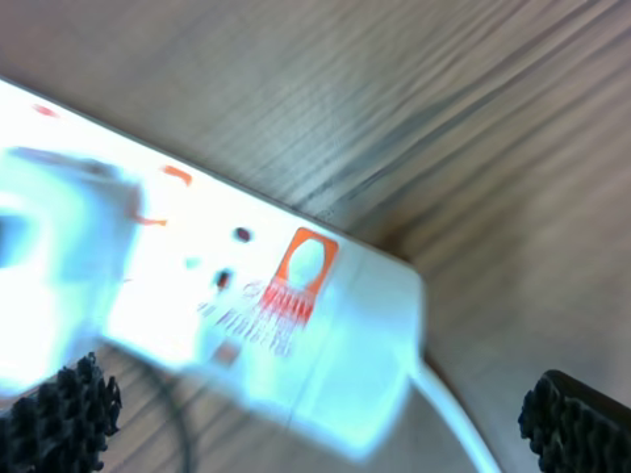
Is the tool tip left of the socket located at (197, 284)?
No
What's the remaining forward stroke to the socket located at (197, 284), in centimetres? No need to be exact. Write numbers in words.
Six centimetres
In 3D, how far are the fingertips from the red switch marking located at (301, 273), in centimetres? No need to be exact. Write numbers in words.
Six centimetres
